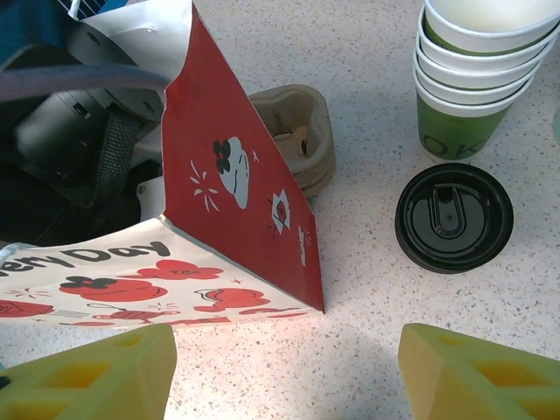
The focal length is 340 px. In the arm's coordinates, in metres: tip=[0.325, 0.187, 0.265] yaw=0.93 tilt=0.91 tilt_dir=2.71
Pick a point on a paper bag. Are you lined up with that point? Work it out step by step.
Paper bag: pixel (222, 249)
Where the gripper would land if it went straight down: (358, 360)
Gap right in the image ≈ -0.033 m
Gap up in the image ≈ 0.038 m
Image right, in the arm's axes = (cos(yaw), sin(yaw)) = (cos(0.93), sin(0.93)) = (0.598, 0.802)
Image up, in the arm's axes = (-sin(yaw), cos(yaw)) = (-0.802, 0.598)
Move = gap right × image right + gap up × image up = -0.033 × (0.598, 0.802) + 0.038 × (-0.802, 0.598) = (-0.050, -0.004) m
Target = tip + move = (0.325, 0.187) + (-0.050, -0.004) = (0.275, 0.183) m
Distance to move = √((-0.050)² + (-0.004)²) = 0.050 m
Lined up (within 0.02 m)? 0.050 ≥ 0.02, so no
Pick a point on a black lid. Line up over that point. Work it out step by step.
Black lid: pixel (453, 219)
Where the gripper would land if it went straight down: (358, 360)
Gap right in the image ≈ 0.096 m
Gap up in the image ≈ 0.110 m
Image right, in the arm's axes = (cos(yaw), sin(yaw)) = (cos(0.93), sin(0.93)) = (0.598, 0.802)
Image up, in the arm's axes = (-sin(yaw), cos(yaw)) = (-0.802, 0.598)
Move = gap right × image right + gap up × image up = 0.096 × (0.598, 0.802) + 0.110 × (-0.802, 0.598) = (-0.031, 0.143) m
Target = tip + move = (0.325, 0.187) + (-0.031, 0.143) = (0.294, 0.330) m
Distance to move = √((-0.031)² + 0.143²) = 0.146 m
Lined up before the move (within 0.02 m)? 0.146 ≥ 0.02, so no
